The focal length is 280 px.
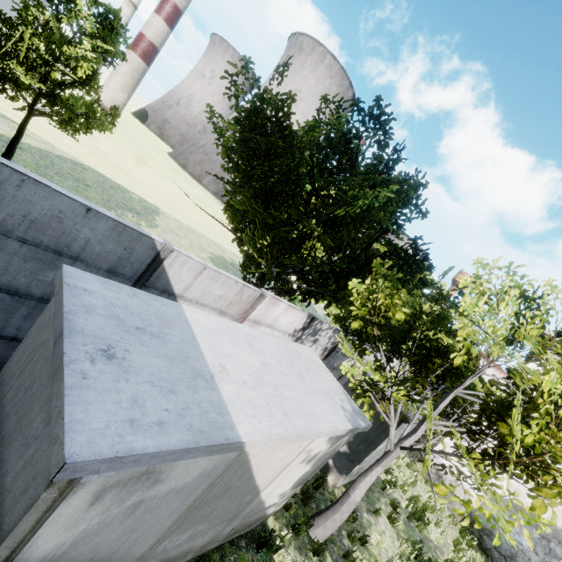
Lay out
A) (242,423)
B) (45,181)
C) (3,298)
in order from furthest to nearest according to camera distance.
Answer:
(3,298), (45,181), (242,423)

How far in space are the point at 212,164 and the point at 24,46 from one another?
6425 cm

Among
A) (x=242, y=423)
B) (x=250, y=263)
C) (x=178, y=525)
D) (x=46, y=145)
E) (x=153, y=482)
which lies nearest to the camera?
(x=153, y=482)

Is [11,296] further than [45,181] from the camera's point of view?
Yes

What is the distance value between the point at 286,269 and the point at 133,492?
832 cm

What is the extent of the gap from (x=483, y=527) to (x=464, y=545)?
1.96 m

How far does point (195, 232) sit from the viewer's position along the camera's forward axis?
976 inches

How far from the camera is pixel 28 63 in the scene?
8.94m

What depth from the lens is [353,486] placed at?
7074mm

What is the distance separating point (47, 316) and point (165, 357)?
137cm

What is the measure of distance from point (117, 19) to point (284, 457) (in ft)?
46.1

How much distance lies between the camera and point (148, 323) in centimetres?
333

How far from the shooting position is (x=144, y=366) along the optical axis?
8.96 ft

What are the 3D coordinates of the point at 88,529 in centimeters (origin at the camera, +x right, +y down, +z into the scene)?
(-167, 215, 244)

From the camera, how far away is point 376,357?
857 centimetres

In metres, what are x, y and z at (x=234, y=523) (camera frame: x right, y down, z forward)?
(-0.83, 4.29, 4.97)

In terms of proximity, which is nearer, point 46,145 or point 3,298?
point 3,298

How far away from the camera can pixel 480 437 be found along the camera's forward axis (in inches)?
284

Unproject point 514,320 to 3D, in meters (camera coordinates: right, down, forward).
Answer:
(4.78, 0.82, 5.76)

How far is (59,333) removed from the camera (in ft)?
8.06

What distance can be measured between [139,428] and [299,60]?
8768cm

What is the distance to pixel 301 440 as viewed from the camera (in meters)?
3.87

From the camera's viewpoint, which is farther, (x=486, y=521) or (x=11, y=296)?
(x=486, y=521)
